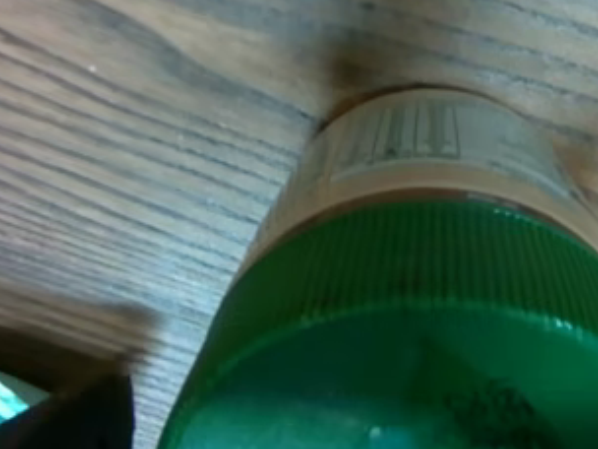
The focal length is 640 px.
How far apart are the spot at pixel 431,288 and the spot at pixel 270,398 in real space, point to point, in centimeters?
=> 2.3 cm.
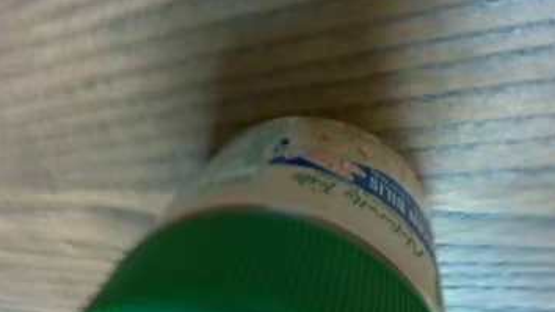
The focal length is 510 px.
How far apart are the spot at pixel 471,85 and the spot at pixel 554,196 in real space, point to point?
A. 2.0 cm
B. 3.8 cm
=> B. 3.8 cm
